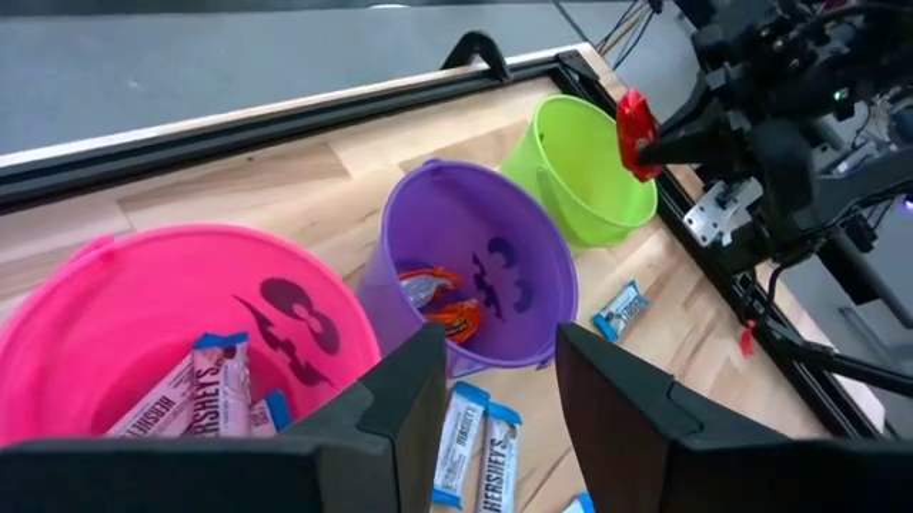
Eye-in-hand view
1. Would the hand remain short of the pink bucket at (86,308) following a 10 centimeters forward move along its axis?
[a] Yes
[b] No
b
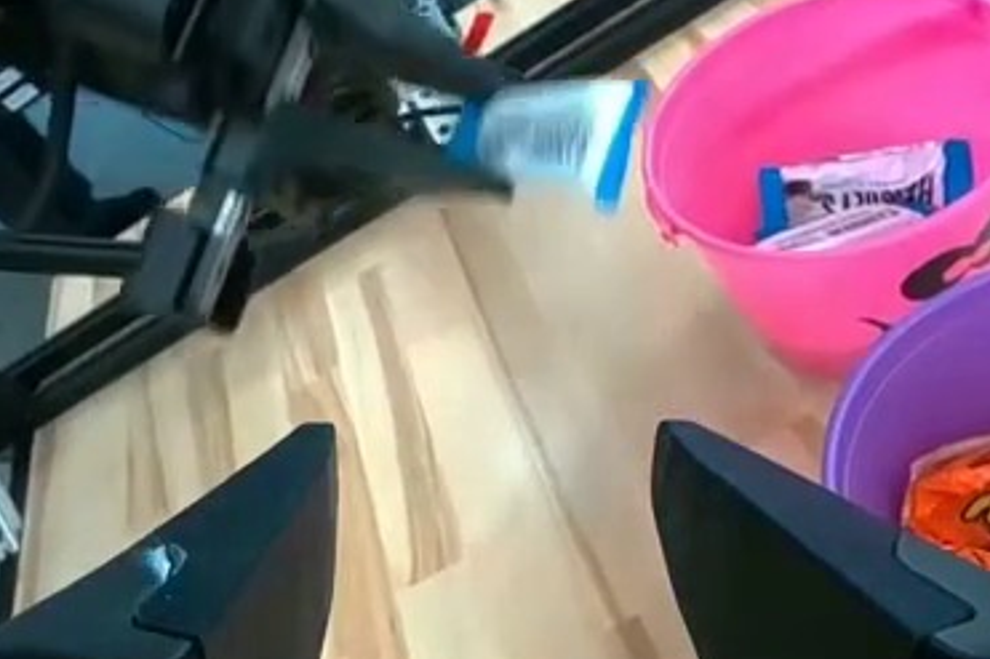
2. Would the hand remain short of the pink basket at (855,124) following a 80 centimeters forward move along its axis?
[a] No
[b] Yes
a
